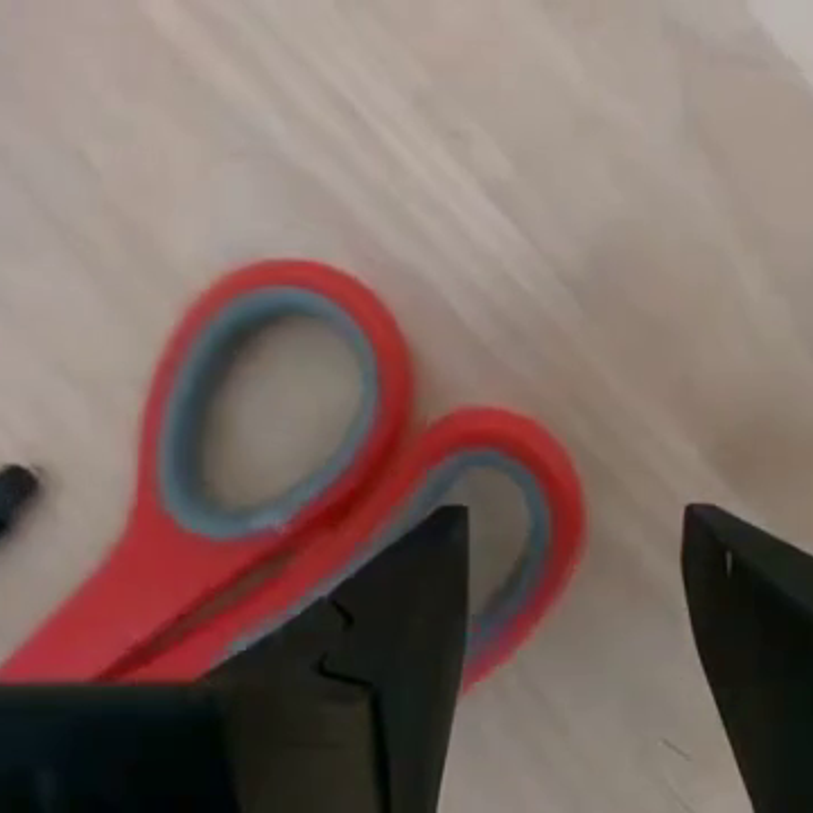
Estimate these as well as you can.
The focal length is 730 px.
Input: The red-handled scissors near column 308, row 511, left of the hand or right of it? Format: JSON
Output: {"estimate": "left"}
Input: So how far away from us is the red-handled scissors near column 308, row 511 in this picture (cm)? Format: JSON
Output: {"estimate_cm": 11.5}
